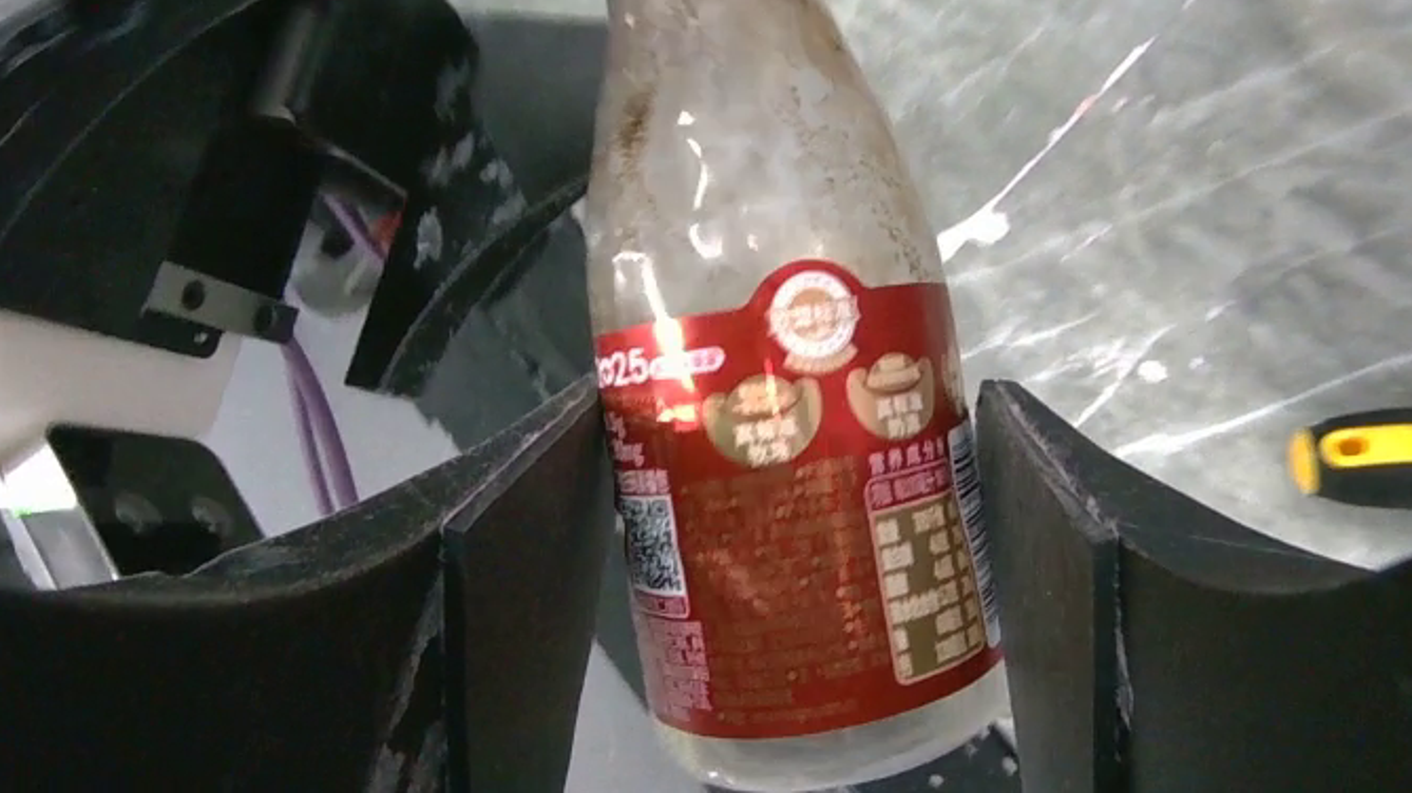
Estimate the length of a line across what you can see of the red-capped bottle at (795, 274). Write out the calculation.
Physical size ≈ 5.2 cm
Edges: (591, 307), (935, 253)
Size in pixels = √((935 - 591)² + (307 - 253)²) = 348 px
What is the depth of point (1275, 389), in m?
0.310
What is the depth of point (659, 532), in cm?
12.6
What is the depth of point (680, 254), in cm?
12.9
